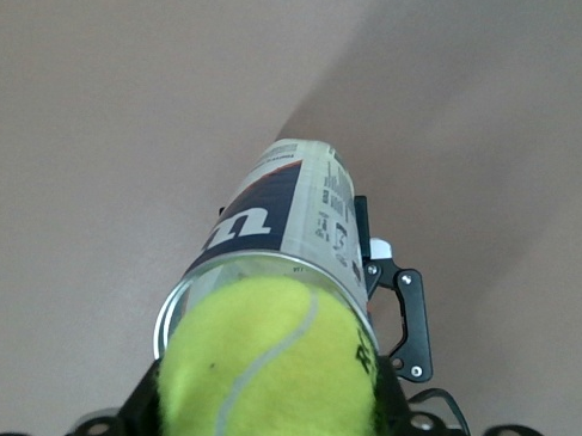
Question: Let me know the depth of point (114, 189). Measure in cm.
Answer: Approximately 36.4 cm.

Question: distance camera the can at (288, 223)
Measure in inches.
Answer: Approximately 6.8 in.

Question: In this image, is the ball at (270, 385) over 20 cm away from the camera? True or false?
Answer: False.

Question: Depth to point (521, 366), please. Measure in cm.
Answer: Approximately 39.7 cm.

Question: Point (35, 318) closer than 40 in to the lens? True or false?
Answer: True.

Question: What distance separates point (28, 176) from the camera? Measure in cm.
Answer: Approximately 36.5 cm.

